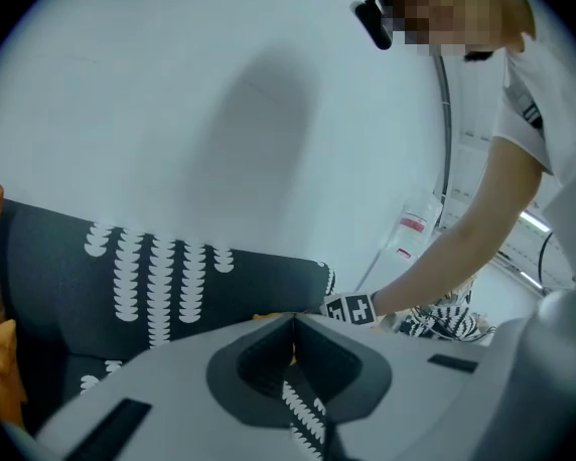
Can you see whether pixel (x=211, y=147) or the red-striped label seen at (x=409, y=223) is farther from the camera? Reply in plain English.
Out of pixel (x=211, y=147) and the red-striped label seen at (x=409, y=223), the one further from the camera is the red-striped label seen at (x=409, y=223).
